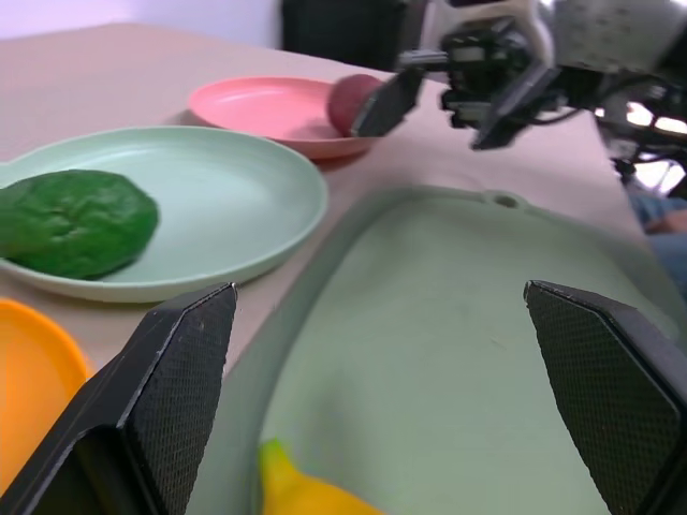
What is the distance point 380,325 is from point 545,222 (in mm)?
176

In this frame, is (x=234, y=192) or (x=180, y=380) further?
(x=234, y=192)

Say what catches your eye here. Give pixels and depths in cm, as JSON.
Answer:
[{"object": "dark-red fruit", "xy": [350, 102], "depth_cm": 37.0}]

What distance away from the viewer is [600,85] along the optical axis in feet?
1.01

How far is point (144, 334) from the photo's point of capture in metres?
0.07

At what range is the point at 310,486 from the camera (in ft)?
0.39

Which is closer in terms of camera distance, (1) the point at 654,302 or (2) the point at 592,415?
(2) the point at 592,415

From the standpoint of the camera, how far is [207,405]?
81mm

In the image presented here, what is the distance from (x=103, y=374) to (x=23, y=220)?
0.17 metres

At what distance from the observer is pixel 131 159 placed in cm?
31.7

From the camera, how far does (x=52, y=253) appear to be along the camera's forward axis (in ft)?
0.62

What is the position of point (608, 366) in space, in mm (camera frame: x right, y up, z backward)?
(44, -18, -70)

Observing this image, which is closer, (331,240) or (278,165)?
(331,240)

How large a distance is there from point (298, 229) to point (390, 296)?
7.2 cm

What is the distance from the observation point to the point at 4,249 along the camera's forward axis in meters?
0.19

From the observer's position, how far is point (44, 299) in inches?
7.67

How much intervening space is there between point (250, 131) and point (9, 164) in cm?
19.4

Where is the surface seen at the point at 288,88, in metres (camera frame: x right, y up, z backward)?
(-0.065, 0.202, -0.495)
